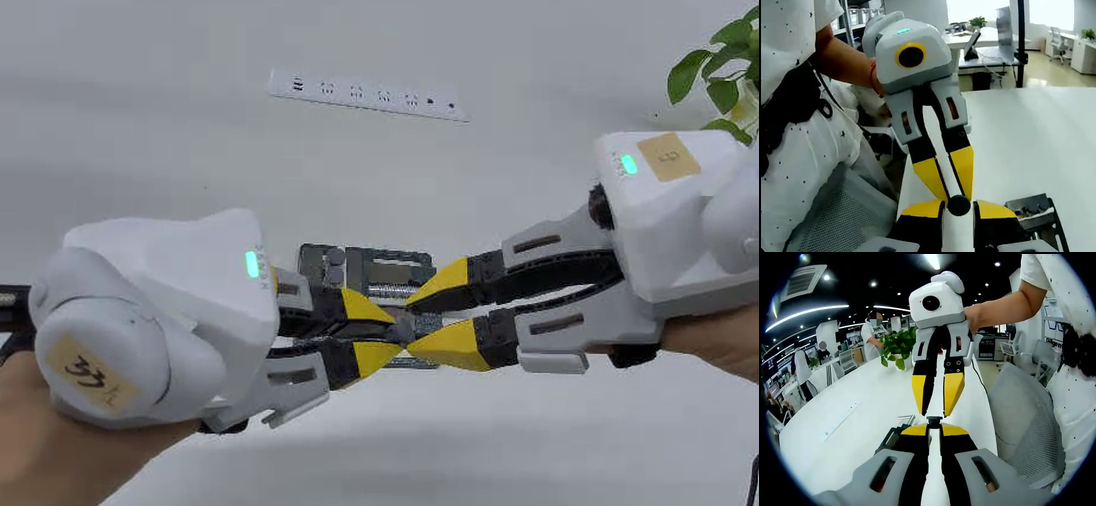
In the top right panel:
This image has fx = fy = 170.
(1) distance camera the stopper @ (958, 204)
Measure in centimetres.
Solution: 12cm
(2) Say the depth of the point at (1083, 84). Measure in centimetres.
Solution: 179cm
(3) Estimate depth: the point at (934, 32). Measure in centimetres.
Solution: 13cm
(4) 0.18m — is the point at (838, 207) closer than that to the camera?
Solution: nope
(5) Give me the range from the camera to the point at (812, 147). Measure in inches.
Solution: 7in
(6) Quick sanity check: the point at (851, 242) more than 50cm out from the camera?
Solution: nope
